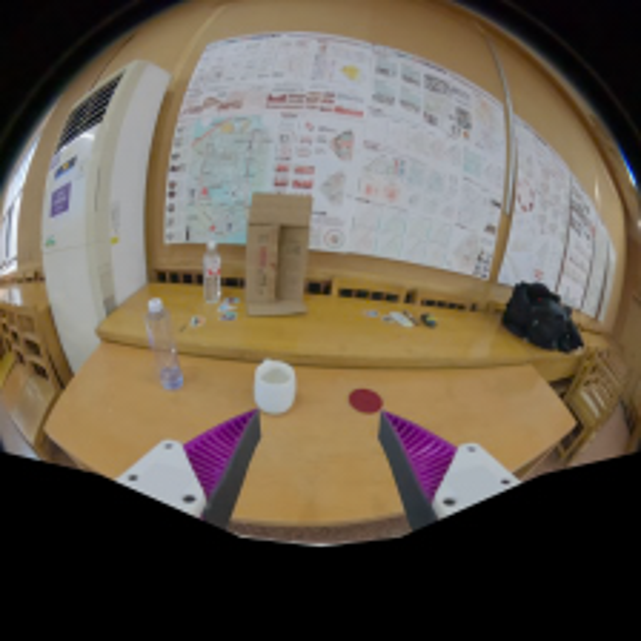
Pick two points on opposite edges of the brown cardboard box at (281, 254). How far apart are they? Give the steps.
Real size: about 21.7 cm
Opposite edges: (247, 254), (307, 254)
Size in the image = 307 - 247 = 60 px
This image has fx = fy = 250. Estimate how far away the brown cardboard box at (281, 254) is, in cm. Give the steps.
Distance = focal length * real size / size in the image = 250 * 21.7 / 60 = 90.4 cm
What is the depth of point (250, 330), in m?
0.751
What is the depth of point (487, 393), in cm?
67.0
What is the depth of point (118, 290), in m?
0.746
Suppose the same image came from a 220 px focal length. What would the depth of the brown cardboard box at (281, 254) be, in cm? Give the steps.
Distance = focal length * real size / size in the image = 220 * 21.7 / 60 = 79.6 cm
